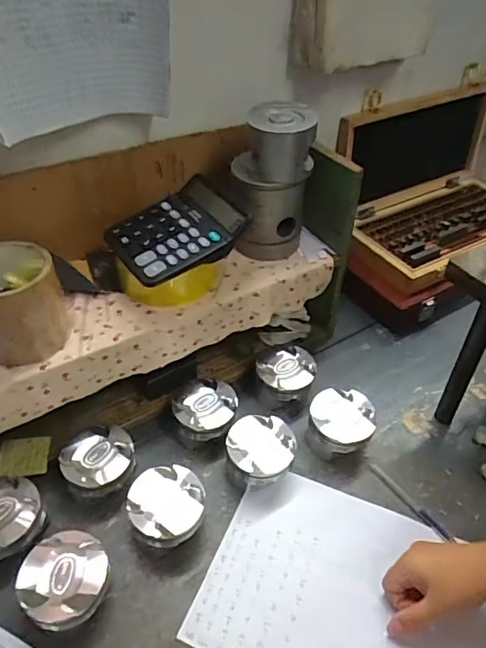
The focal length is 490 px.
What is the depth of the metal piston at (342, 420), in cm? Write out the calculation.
Endpoints: (308, 421), (376, 421)
Real size: about 8.5 cm
Size in pixels = 376 - 308 = 68 px
Distance from the camera = focal length * real size / size in pixels = 490 * 8.5 / 68 = 61.2 cm
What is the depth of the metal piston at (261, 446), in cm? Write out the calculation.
Endpoints: (225, 447), (296, 447)
Real size: about 8.5 cm
Size in pixels = 296 - 225 = 71 px
Distance from the camera = focal length * real size / size in pixels = 490 * 8.5 / 71 = 58.7 cm
